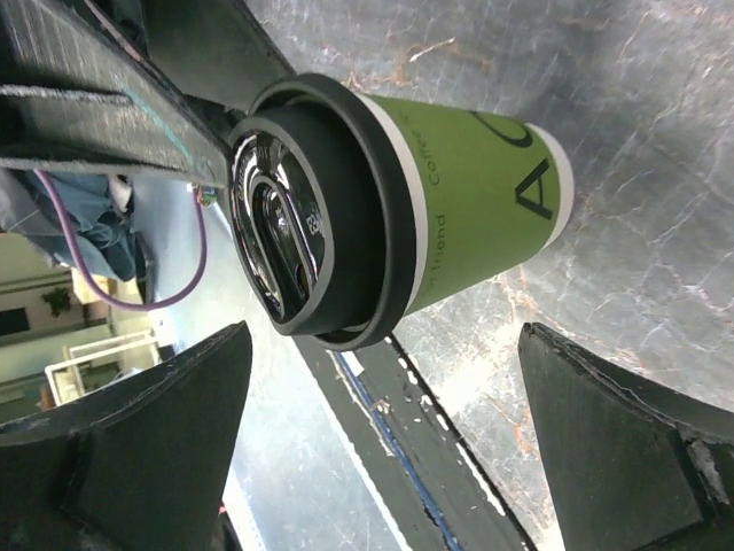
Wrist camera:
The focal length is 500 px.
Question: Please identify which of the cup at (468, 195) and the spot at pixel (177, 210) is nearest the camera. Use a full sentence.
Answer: Of the two, the cup at (468, 195) and the spot at pixel (177, 210), the one nearest the camera is the cup at (468, 195).

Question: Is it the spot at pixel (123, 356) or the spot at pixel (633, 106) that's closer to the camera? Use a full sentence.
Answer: The nearer to the camera, of the spot at pixel (123, 356) and the spot at pixel (633, 106), is the spot at pixel (633, 106).

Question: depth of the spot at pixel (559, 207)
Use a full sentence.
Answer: The spot at pixel (559, 207) appears at a camera distance of 19.5 centimetres.

